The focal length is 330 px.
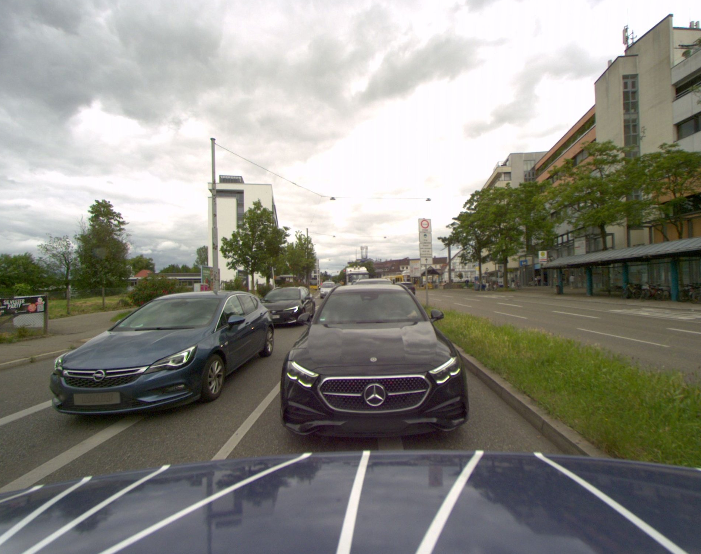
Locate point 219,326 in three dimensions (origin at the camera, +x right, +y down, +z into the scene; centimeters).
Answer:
(-197, 76, 516)

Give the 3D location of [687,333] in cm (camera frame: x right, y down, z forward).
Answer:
(1072, 180, 1001)

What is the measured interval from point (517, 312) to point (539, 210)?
78.7ft

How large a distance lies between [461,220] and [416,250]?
3239 cm

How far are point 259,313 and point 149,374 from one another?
3.25m

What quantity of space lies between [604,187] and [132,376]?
105 feet

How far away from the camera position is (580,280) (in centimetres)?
4133

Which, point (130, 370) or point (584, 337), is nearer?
point (130, 370)

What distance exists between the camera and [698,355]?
23.2 ft

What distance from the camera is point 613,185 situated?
2679 centimetres

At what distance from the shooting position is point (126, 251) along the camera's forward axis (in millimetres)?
49567

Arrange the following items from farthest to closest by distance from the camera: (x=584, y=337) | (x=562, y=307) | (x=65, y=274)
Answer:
(x=65, y=274) → (x=562, y=307) → (x=584, y=337)

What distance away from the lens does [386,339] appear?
13.0ft

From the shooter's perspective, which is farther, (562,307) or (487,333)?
(562,307)

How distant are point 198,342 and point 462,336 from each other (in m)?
5.58

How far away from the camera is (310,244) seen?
5574 cm

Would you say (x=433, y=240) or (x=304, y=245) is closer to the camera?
(x=433, y=240)

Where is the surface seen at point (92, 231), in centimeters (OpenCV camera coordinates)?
(-3540, -616, 4829)

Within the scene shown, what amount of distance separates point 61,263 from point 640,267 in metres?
64.0

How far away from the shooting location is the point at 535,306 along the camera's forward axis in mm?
20197

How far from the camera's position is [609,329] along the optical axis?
11.0 meters

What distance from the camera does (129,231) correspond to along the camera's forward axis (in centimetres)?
5687

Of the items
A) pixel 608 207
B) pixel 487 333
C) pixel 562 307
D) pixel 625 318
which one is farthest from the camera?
pixel 608 207
